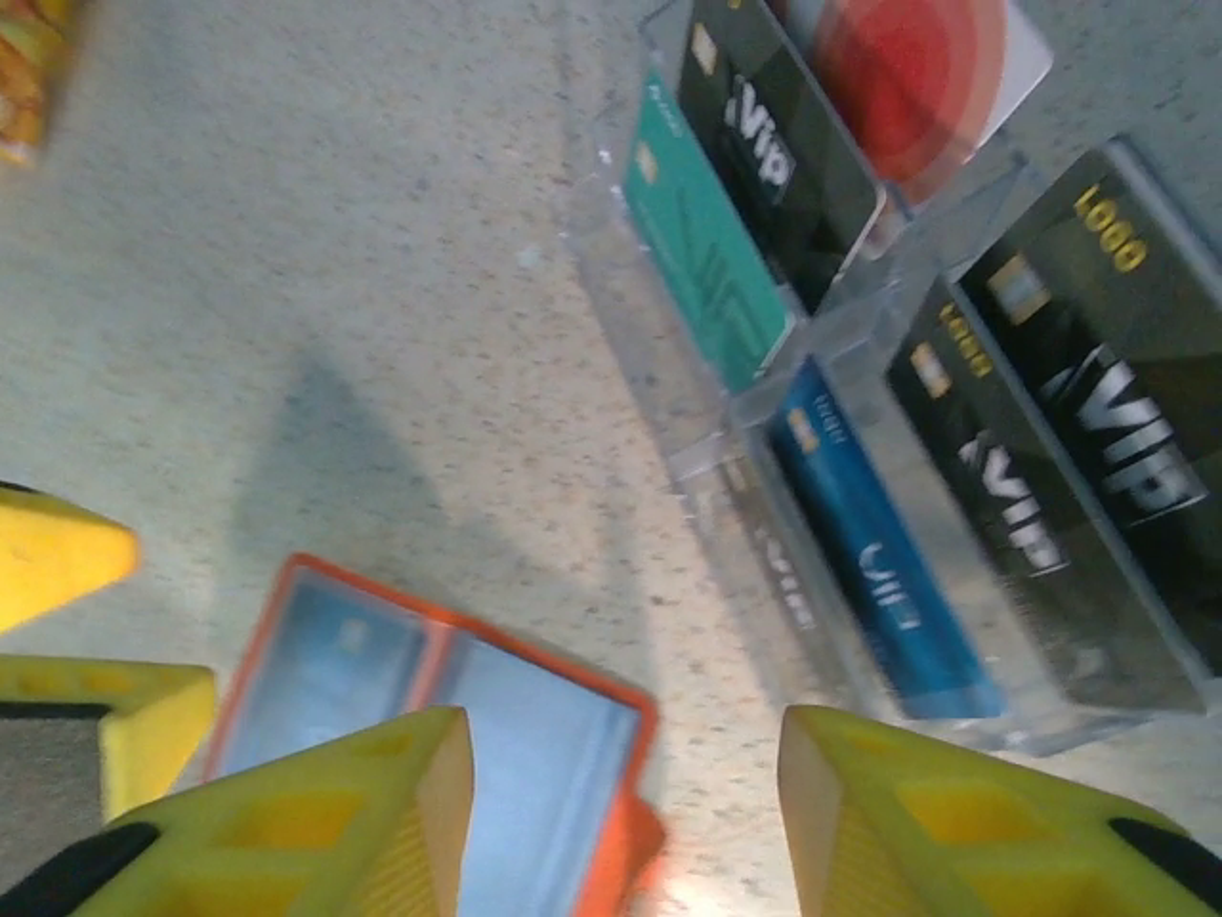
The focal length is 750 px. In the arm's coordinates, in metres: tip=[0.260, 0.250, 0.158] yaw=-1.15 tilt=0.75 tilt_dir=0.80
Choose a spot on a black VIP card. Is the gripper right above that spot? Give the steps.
Black VIP card: at (799, 182)
Spot straight below the gripper: (779, 683)
Error right in the picture ≈ 0.021 m
Error up in the picture ≈ 0.115 m
Picture right, in the arm's axes = (cos(yaw), sin(yaw)) = (cos(-1.15), sin(-1.15)) = (0.408, -0.913)
Picture up, in the arm's axes = (-sin(yaw), cos(yaw)) = (0.913, 0.408)
Move = error right * picture right + error up * picture up = 0.021 * (0.408, -0.913) + 0.115 * (0.913, 0.408) = (0.114, 0.028) m
Goal = tip + move = (0.260, 0.250) + (0.114, 0.028) = (0.374, 0.278) m
Length of the move = sqrt(0.114^2 + 0.028^2) = 0.117 m
Lined up (within 0.02 m)? 0.117 >= 0.02, so no
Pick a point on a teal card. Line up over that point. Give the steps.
Teal card: at (715, 272)
Spot straight below the gripper: (779, 683)
Error right in the picture ≈ -0.004 m
Error up in the picture ≈ 0.110 m
Picture right, in the arm's axes = (cos(yaw), sin(yaw)) = (cos(-1.15), sin(-1.15)) = (0.408, -0.913)
Picture up, in the arm's axes = (-sin(yaw), cos(yaw)) = (0.913, 0.408)
Move = error right * picture right + error up * picture up = -0.004 * (0.408, -0.913) + 0.110 * (0.913, 0.408) = (0.099, 0.049) m
Goal = tip + move = (0.260, 0.250) + (0.099, 0.049) = (0.359, 0.299) m
Length of the move = sqrt(0.099^2 + 0.049^2) = 0.110 m
Lined up already (within 0.02 m)? 0.110 >= 0.02, so no
